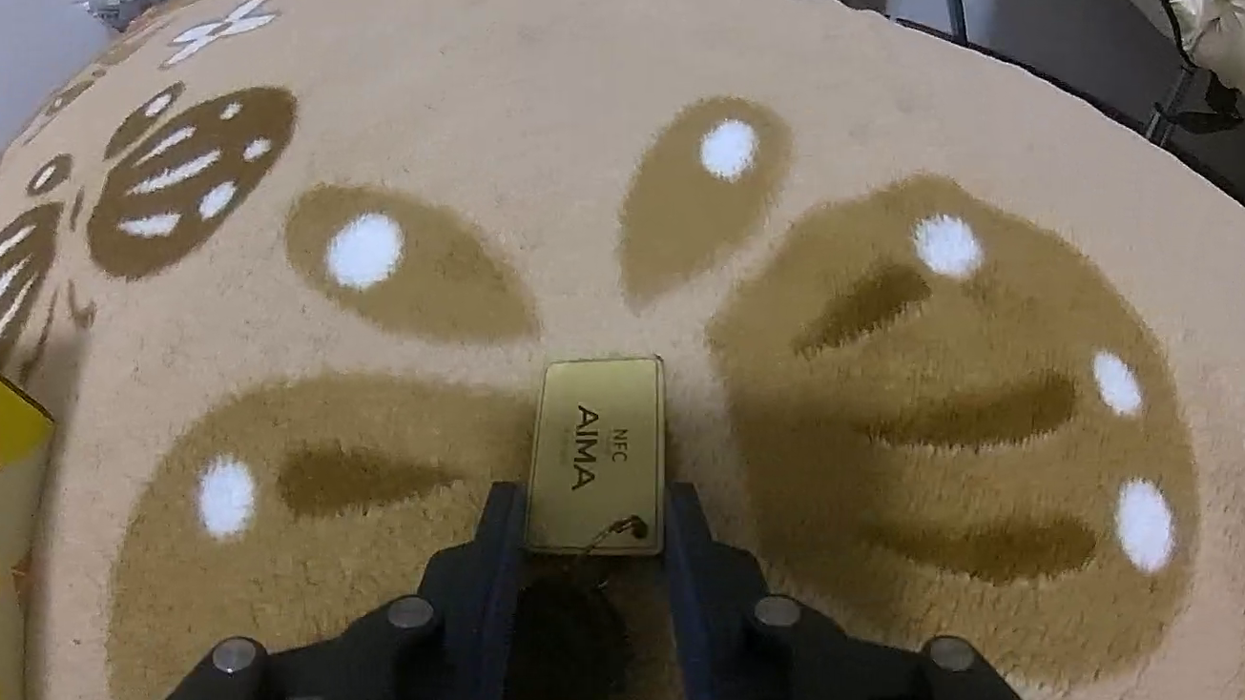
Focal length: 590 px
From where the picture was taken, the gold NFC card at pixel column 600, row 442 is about 5.1 inches away.
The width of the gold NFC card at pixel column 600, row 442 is 1.2 inches.
